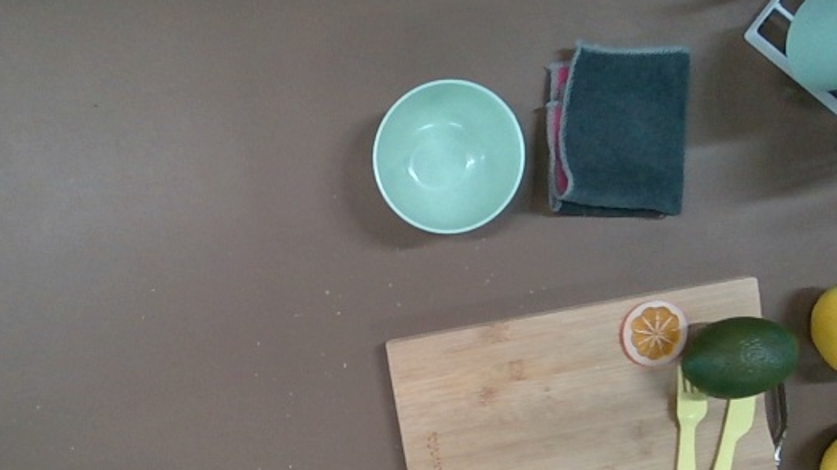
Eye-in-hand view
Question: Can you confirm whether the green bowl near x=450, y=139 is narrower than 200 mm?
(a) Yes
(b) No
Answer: (a) Yes

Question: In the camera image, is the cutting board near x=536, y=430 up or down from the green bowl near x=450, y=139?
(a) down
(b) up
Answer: (a) down

